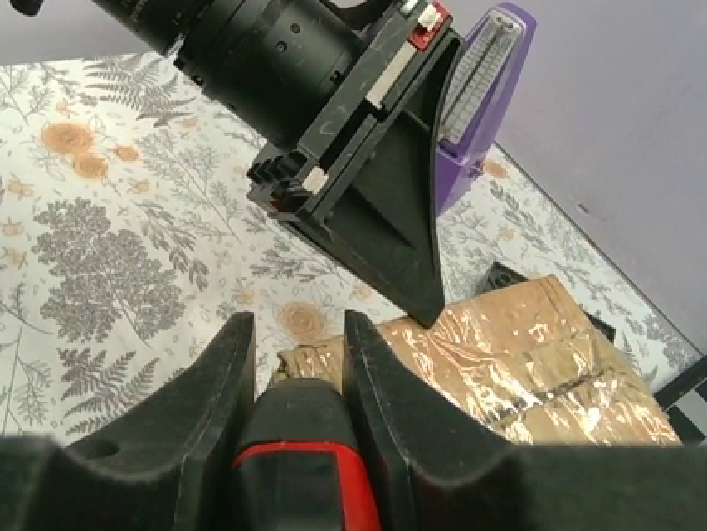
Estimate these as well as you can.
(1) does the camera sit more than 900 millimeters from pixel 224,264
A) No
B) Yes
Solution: A
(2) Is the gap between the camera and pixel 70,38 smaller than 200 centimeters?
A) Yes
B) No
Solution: A
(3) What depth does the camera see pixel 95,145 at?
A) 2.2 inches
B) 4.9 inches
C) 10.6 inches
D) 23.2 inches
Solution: D
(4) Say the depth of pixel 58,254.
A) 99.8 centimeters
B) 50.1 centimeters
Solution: B
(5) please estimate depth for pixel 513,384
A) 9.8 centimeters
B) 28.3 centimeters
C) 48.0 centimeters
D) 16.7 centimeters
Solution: B
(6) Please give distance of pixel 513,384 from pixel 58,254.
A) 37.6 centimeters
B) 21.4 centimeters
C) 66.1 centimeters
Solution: A
